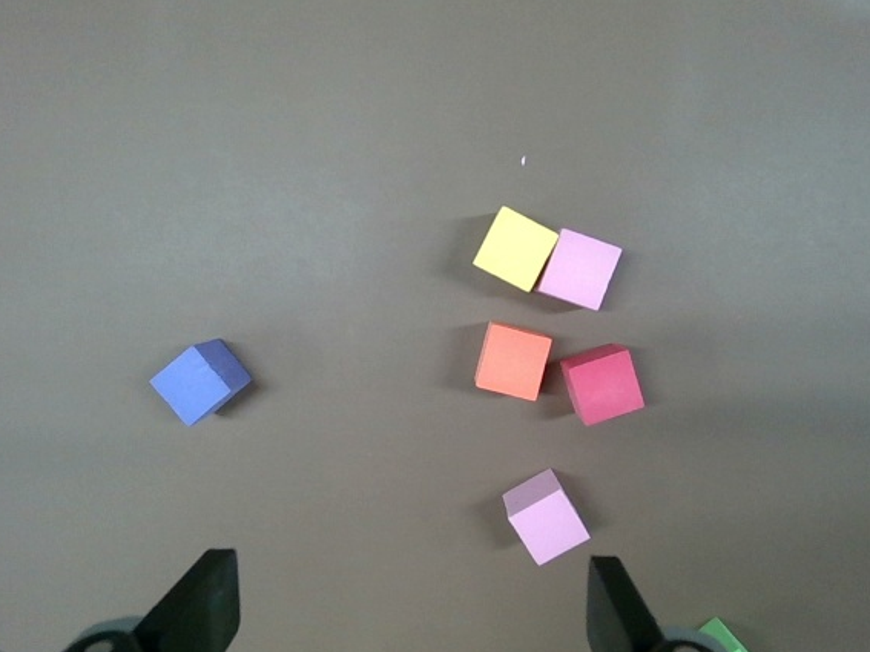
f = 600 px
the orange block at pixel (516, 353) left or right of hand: right
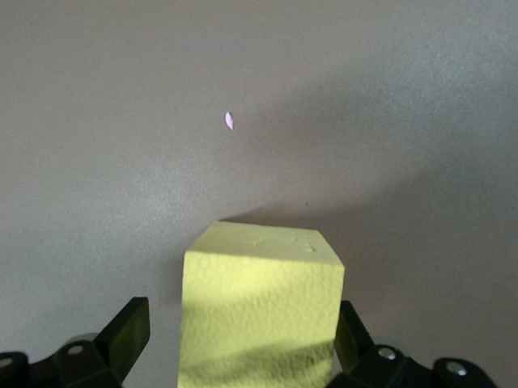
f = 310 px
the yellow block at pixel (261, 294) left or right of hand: right
